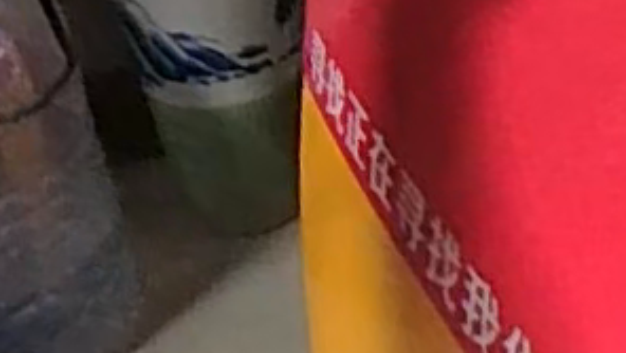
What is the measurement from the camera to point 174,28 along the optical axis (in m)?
1.008

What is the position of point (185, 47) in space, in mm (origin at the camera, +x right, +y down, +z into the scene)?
(-101, -102, 1014)

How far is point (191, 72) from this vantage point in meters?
1.026

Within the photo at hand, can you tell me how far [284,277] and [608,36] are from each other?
55.4cm

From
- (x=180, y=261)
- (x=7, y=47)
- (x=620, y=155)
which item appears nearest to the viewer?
(x=620, y=155)

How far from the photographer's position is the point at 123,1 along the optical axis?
3.301ft

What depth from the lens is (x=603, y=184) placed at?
573 mm

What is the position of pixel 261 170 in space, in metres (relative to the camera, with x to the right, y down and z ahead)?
(-0.043, -0.005, 1.078)

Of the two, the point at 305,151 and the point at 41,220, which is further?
the point at 305,151

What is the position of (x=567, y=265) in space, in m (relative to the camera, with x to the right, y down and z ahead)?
(0.121, 0.042, 0.610)

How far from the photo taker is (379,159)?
2.374 feet

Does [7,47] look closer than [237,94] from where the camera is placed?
Yes

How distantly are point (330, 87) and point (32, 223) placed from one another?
25.9cm

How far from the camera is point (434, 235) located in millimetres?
653

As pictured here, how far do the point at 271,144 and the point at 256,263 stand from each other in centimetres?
9.9

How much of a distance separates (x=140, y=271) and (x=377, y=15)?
0.419 m

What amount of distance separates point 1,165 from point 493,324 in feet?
1.352

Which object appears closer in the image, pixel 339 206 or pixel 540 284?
pixel 540 284

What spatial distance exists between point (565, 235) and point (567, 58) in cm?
9.8

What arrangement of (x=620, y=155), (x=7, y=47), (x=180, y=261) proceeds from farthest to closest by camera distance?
1. (x=180, y=261)
2. (x=7, y=47)
3. (x=620, y=155)

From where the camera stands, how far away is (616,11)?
19.97 inches

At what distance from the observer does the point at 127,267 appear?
107.6 cm

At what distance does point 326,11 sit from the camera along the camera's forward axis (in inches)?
31.91
